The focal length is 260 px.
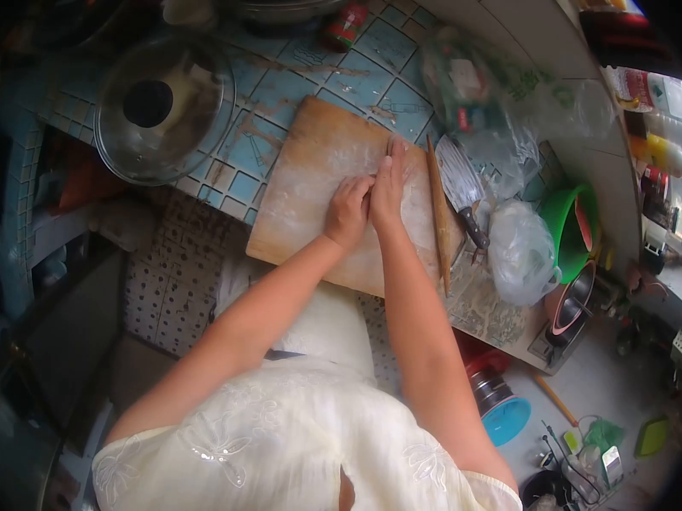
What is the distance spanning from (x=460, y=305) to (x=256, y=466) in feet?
2.014

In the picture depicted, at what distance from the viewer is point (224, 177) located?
412 millimetres

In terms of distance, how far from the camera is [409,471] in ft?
0.535

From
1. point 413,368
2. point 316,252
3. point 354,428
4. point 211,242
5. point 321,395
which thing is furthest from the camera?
point 211,242

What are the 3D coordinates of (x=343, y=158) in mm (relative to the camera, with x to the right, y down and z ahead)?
(5, -162, 417)

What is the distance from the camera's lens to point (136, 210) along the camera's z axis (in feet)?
2.884

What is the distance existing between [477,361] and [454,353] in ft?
4.131

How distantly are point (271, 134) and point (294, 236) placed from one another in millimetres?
183

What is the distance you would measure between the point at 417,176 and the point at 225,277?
521mm

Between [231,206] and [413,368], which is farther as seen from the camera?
[231,206]

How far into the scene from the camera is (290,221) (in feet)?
1.451

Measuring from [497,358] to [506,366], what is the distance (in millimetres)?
111

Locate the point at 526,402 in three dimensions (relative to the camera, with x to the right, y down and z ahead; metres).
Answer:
(1.150, 0.881, 1.110)

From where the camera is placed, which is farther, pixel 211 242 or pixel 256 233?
pixel 211 242

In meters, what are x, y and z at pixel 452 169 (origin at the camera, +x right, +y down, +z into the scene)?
(0.219, -0.168, 0.460)

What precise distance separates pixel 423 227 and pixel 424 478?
0.426 metres

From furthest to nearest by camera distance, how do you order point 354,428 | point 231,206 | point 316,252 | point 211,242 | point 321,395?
point 211,242 → point 231,206 → point 316,252 → point 321,395 → point 354,428

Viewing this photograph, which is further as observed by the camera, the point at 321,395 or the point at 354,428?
the point at 321,395

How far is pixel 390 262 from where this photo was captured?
375mm

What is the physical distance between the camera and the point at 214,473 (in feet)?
0.393

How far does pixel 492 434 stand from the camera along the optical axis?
1.103m

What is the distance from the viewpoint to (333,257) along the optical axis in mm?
395

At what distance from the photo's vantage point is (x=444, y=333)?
0.318 meters
